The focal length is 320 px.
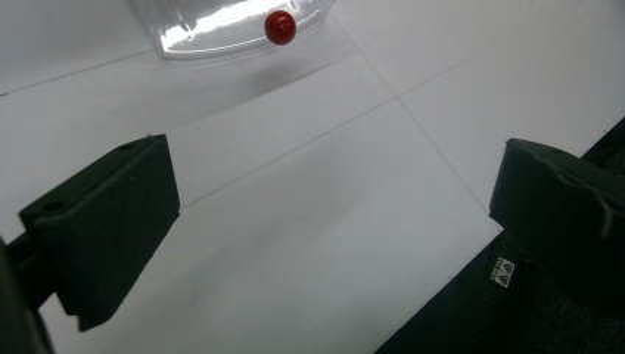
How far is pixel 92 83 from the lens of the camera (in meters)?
0.165

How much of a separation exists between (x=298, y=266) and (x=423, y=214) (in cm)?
8.0

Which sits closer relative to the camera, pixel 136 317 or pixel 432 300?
pixel 136 317

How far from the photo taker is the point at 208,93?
18.0 cm

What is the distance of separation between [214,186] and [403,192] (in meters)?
0.106

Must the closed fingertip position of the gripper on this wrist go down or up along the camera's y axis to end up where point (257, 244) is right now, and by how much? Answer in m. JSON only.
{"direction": "down", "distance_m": 0.037}

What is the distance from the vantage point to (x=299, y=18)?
0.220 metres

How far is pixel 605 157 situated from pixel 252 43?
27.9 centimetres

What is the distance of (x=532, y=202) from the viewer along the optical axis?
7.3cm

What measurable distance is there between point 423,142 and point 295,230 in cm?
10.4

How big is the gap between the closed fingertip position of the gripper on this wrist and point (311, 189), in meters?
0.067

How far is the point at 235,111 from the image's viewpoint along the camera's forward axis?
18.0cm

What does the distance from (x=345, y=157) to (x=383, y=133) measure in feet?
0.108

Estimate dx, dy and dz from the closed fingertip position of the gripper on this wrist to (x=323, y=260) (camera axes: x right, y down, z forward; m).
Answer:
(0.001, 0.046, 0.053)

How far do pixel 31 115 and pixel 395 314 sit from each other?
202 millimetres

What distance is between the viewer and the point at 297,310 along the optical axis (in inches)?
5.84

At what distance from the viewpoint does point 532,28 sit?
28.3cm

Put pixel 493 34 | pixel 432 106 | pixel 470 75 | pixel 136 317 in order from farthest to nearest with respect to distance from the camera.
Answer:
pixel 493 34 → pixel 470 75 → pixel 432 106 → pixel 136 317

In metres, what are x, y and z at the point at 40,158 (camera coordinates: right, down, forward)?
(-0.125, -0.009, 0.146)

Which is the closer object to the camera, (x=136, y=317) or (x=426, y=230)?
(x=136, y=317)

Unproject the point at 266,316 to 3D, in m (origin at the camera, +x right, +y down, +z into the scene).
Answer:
(-0.021, 0.063, 0.144)

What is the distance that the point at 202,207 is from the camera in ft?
0.510

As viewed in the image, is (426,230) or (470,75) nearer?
(426,230)

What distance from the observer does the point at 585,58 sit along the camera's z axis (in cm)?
28.6

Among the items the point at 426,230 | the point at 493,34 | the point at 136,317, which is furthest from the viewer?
the point at 493,34

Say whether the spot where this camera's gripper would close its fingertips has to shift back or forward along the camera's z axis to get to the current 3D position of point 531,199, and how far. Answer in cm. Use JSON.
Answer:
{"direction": "back", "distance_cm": 3.4}

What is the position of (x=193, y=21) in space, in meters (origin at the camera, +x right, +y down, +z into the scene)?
(-0.073, -0.096, 0.196)
